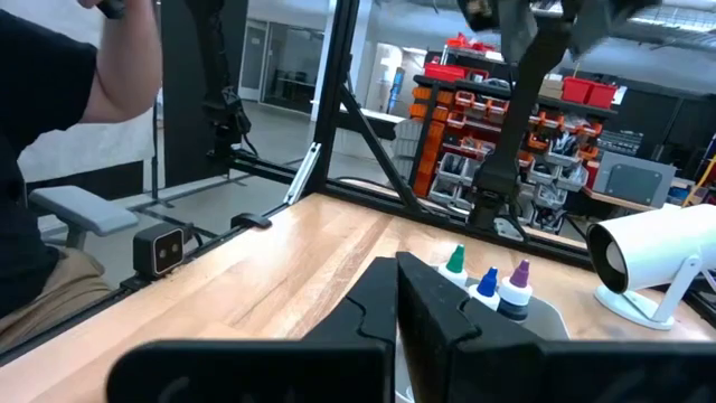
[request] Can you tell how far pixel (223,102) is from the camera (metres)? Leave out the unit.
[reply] 0.75
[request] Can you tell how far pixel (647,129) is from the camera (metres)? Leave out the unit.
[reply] 3.98
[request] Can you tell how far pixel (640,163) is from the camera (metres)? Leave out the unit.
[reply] 1.98
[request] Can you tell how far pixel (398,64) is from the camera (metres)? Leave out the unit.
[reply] 4.52
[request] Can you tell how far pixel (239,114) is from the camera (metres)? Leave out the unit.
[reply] 0.80
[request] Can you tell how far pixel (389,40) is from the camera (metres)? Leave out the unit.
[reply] 4.54
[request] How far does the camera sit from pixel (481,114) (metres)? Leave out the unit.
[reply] 2.30
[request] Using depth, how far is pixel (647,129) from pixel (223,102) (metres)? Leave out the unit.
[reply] 4.77
